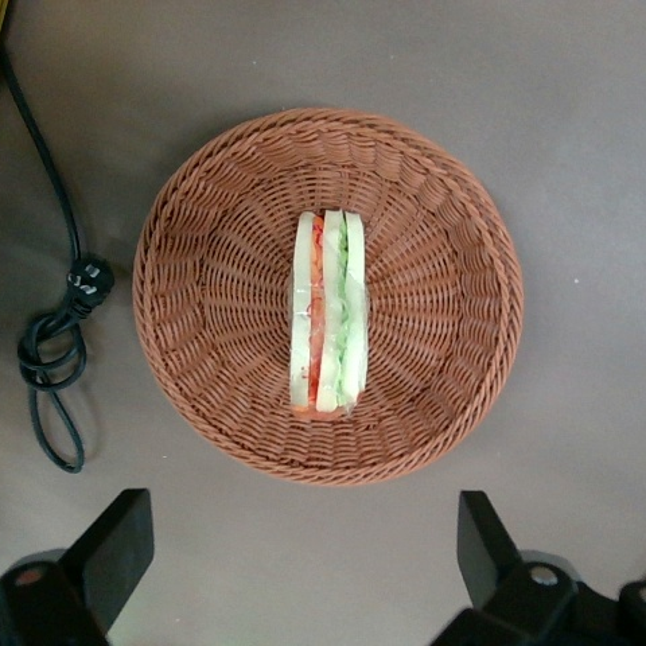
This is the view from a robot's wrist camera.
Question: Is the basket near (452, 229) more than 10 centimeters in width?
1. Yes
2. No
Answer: 1

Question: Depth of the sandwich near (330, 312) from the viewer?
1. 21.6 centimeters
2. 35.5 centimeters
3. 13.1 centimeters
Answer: 2

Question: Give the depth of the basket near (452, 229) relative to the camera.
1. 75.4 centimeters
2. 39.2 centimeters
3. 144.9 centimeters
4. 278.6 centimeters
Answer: 2

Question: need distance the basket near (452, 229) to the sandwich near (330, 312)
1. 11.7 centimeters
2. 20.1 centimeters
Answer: 1

